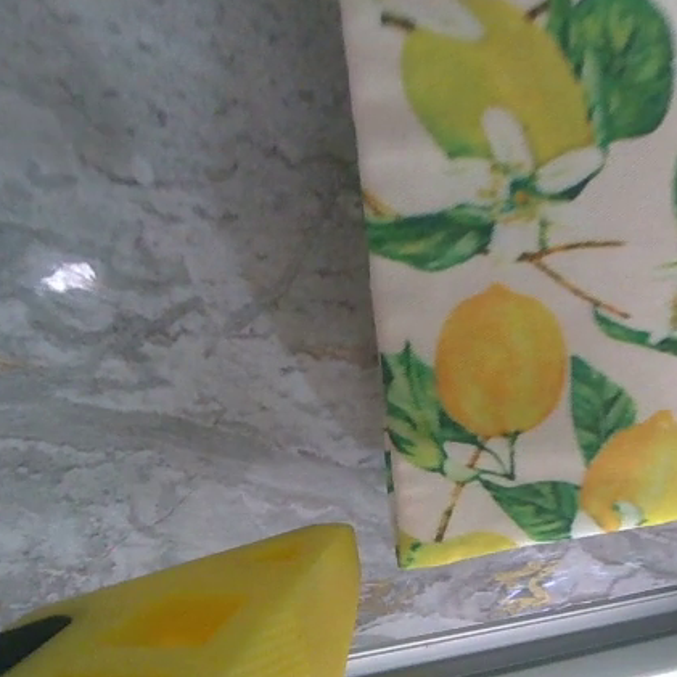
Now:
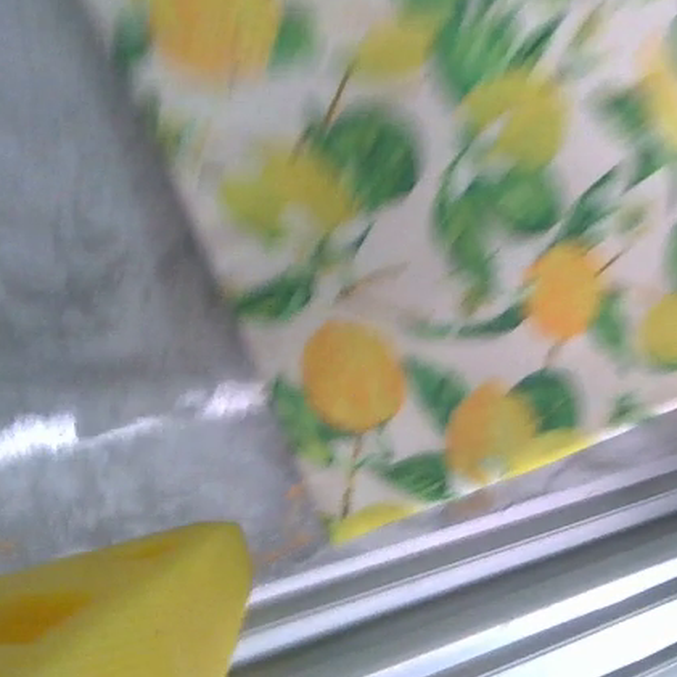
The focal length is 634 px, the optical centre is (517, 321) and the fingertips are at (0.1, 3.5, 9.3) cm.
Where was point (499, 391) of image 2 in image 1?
[673, 425]
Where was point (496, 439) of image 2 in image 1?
[644, 482]
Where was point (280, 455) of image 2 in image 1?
[381, 452]
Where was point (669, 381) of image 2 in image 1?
out of view
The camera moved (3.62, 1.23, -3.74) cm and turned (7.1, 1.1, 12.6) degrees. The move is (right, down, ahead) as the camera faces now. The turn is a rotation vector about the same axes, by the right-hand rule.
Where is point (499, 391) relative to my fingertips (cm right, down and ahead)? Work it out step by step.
Same point in image 1: (673, 425)
Lens distortion: small
Corrected for the turn = (673, 425) rotated by (-7.1, -1.1, -12.6) degrees = (692, 470)
Shift in x = 692 - 499 = 193 px
Pixels from centre = 692 - 517 = 175 px
Depth = (focal length * move right - pixels from centre * move ahead) / shift = (634 * 3.62 - 175 * (-3.74)) / 193 = (2295.08 - (-654.5)) / 193 = 2949.58 / 193 = 15.3 cm
Right of the camera = (x - centre x) * depth / focal length = (499 - 517) * 15.3 / 634 = -0.4 cm
Down from the camera = (y - centre y) * depth / focal length = (391 - 321) * 15.3 / 634 = 1.7 cm
Offset = (right, down, depth) - fingertips = (-0.4, 1.7, 15.3) - (0.1, 3.5, 9.3) = (-0.5, -1.8, 6.0) cm
Between the fingers? no
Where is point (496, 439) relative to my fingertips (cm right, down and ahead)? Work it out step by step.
Same point in image 1: (644, 482)
Lens distortion: small
Corrected for the turn = (644, 482) rotated by (-7.1, -1.1, -12.6) degrees = (678, 535)
Shift in x = 678 - 496 = 182 px
Pixels from centre = 678 - 517 = 161 px
Depth = (focal length * move right - pixels from centre * move ahead) / shift = (634 * 3.62 - 161 * (-3.74)) / 182 = (2295.08 - (-602.14)) / 182 = 2897.22 / 182 = 15.9 cm
Right of the camera = (x - centre x) * depth / focal length = (496 - 517) * 15.9 / 634 = -0.5 cm
Down from the camera = (y - centre y) * depth / focal length = (439 - 321) * 15.9 / 634 = 3.0 cm
Offset = (right, down, depth) - fingertips = (-0.5, 3.0, 15.9) - (0.1, 3.5, 9.3) = (-0.6, -0.5, 6.6) cm
Between the fingers? no
